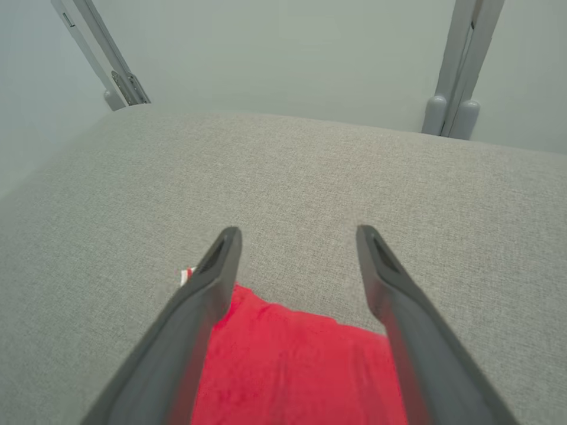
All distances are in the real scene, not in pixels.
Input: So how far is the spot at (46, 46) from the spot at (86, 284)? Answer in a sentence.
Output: Measured point to point, the spot at (46, 46) and the spot at (86, 284) are 78.0 cm apart.
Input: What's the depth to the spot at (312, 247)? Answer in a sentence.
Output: From the viewpoint of this photo, the spot at (312, 247) is 27.9 cm away.
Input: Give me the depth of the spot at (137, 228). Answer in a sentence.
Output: Relative to the camera, the spot at (137, 228) sits at a depth of 33.4 cm.
